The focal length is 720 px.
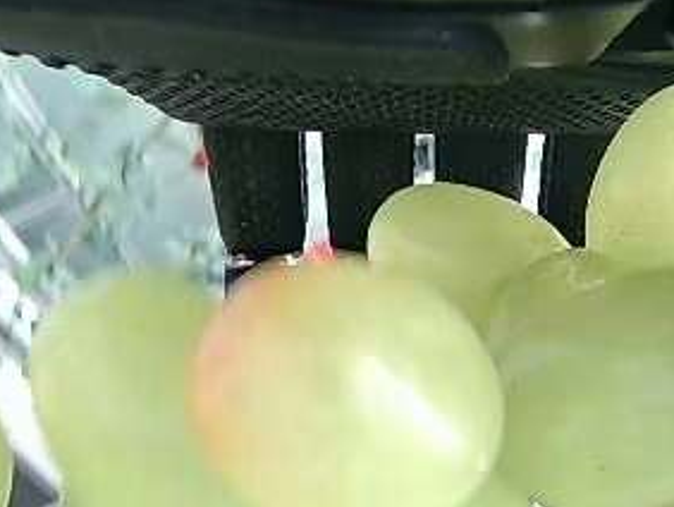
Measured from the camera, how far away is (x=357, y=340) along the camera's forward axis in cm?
7.0

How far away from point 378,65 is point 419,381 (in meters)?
0.028

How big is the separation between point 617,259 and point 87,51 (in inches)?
2.36

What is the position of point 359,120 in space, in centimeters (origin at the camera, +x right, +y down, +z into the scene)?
(0.3, -1.6, 9.1)

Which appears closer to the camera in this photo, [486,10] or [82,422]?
[486,10]

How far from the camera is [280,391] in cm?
7.4

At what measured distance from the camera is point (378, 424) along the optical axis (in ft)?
0.228

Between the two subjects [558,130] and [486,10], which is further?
[558,130]

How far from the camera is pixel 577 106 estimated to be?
8.6 centimetres

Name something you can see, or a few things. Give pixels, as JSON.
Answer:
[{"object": "grapes", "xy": [400, 465]}]

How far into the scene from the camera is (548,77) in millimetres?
80

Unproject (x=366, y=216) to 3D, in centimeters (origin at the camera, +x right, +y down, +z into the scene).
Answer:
(0.6, -0.7, 14.5)

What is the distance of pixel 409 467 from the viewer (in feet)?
0.219

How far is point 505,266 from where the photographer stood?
0.344ft

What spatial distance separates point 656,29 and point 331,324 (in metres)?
0.042

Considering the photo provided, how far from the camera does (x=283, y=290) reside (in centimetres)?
8.2

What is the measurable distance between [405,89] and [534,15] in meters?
0.024
